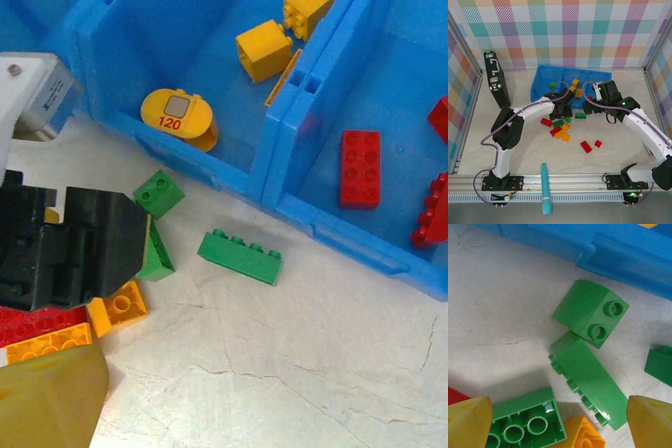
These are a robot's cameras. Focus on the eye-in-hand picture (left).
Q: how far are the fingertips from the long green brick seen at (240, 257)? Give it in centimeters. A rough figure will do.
The long green brick seen at (240, 257) is 19 cm away.
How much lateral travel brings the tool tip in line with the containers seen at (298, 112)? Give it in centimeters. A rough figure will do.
About 1 cm to the right.
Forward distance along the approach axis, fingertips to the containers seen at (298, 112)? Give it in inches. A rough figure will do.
The containers seen at (298, 112) is 6 in ahead.
